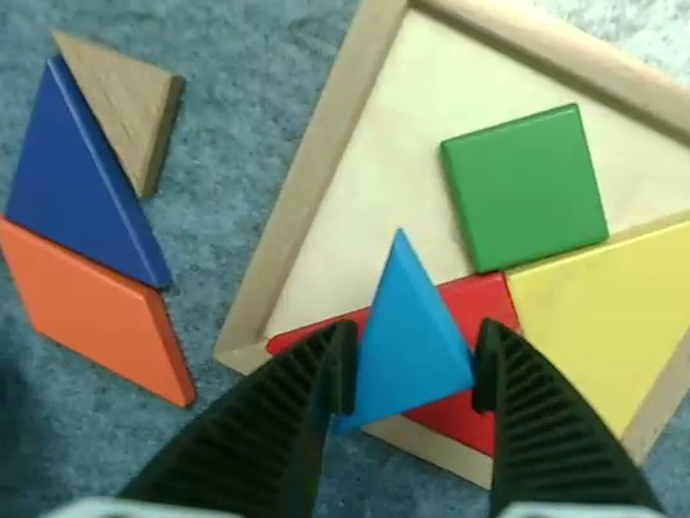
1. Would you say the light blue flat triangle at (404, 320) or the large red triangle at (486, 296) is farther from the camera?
Looks like the large red triangle.
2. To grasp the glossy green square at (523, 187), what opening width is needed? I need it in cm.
Around 3.5 cm, I'd say.
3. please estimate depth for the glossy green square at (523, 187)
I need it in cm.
14.2 cm, roughly.
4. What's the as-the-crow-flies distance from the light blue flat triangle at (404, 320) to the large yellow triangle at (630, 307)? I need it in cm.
Straight line: 6.9 cm.
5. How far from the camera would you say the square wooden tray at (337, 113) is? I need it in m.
The depth is 0.145 m.
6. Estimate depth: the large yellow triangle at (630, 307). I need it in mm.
That's 149 mm.
